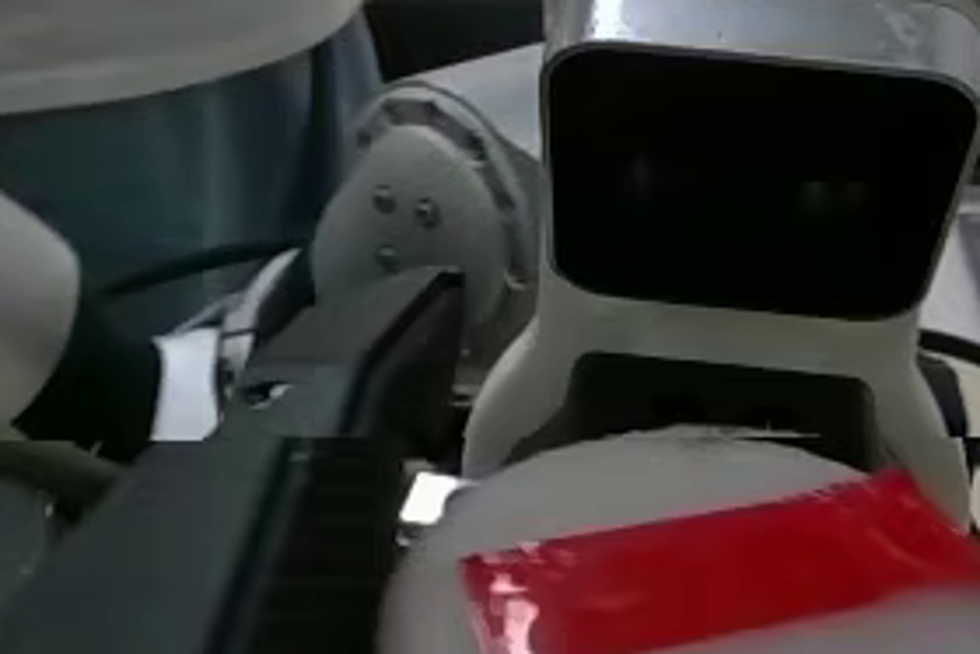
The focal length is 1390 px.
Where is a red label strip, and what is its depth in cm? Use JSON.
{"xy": [624, 592], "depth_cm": 8.5}
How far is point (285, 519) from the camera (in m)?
0.07
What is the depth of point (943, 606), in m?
0.09
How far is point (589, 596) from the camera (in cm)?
8.5
